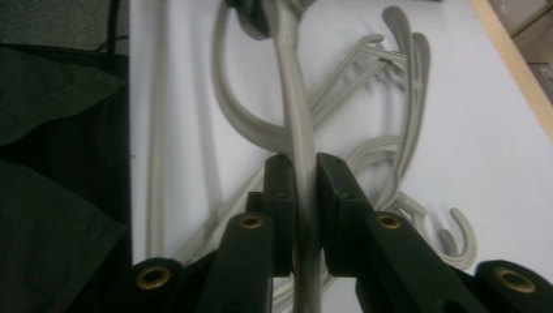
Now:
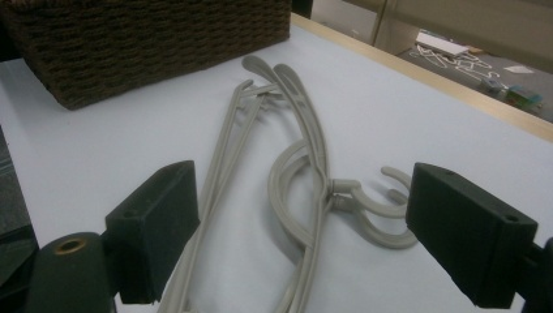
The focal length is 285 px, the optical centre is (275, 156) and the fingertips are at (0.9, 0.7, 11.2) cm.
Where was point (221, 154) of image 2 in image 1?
[316, 105]
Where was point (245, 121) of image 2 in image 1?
[354, 82]
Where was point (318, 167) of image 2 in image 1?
[398, 172]
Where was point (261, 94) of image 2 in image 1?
[383, 59]
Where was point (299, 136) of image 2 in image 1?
[395, 127]
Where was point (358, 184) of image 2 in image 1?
[423, 213]
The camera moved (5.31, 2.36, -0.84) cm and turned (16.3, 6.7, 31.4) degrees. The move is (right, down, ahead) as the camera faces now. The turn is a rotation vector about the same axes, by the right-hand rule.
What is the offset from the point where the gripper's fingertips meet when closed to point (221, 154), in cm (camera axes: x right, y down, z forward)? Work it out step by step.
Match in image 1: (316, 105)
Lens distortion: small
Corrected for the turn = (316, 105) rotated by (-16.3, -6.7, -31.4) degrees = (273, 178)
Shift in x = 273 - 221 = 52 px
Pixels from centre = 273 - 275 = -2 px
Depth = (focal length * move right - pixels from centre * move ahead) / shift = (285 * 5.31 - (-2) * (-0.84)) / 52 = (1513.35 - 1.68) / 52 = 1511.67 / 52 = 29.1 cm
Right of the camera = (x - centre x) * depth / focal length = (221 - 275) * 29.1 / 285 = -5.5 cm
Down from the camera = (y - centre y) * depth / focal length = (154 - 156) * 29.1 / 285 = -0.2 cm
Offset = (right, down, depth) - fingertips = (-5.5, -0.2, 29.1) - (0.9, 0.7, 11.2) = (-6.4, -0.9, 17.9) cm
If I closed now, would that point be between the fingertips? no
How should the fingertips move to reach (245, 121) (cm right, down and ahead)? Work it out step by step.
Match in image 1: (354, 82)
Lens distortion: small
Corrected for the turn = (354, 82) rotated by (-16.3, -6.7, -31.4) degrees = (292, 142)
Shift in x = 292 - 245 = 47 px
Pixels from centre = 292 - 275 = 17 px
Depth = (focal length * move right - pixels from centre * move ahead) / shift = (285 * 5.31 - 17 * (-0.84)) / 47 = (1513.35 - (-14.28)) / 47 = 1527.63 / 47 = 32.5 cm
Right of the camera = (x - centre x) * depth / focal length = (245 - 275) * 32.5 / 285 = -3.4 cm
Down from the camera = (y - centre y) * depth / focal length = (121 - 156) * 32.5 / 285 = -4.0 cm
Offset = (right, down, depth) - fingertips = (-3.4, -4.0, 32.5) - (0.9, 0.7, 11.2) = (-4.3, -4.7, 21.3) cm
If I closed now, would that point be between the fingertips? no
